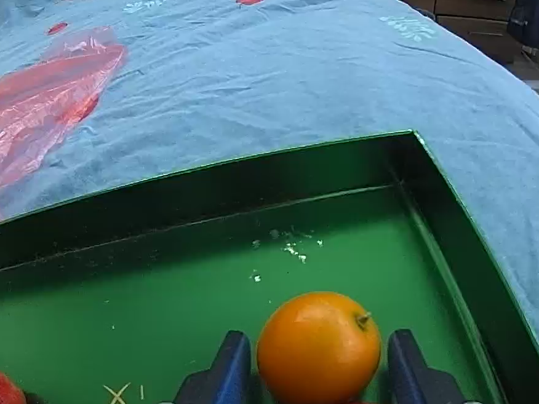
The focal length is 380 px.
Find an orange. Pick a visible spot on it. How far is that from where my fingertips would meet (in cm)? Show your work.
Where the fingertips would meet: pixel (320, 346), depth ≈ 12.9 cm
Orange: pixel (320, 340), depth ≈ 10.3 cm
Ahead = object depth − fingertip depth = 10.3 − 12.9 = -2.6 cm
Right of the fingertips ≈ 0.0 cm
Down from the fingertips ≈ -0.9 cm
Straight-line distance = √(ahead² + right² + down²) = √((-2.6)² + 0.0² + (-0.9)²) = 2.8 cm
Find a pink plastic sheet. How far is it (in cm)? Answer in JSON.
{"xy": [91, 55], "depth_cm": 33.2}
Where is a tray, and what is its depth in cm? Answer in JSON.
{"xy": [98, 299], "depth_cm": 15.2}
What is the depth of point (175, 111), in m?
0.241
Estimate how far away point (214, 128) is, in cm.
22.5
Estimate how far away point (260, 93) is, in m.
0.252
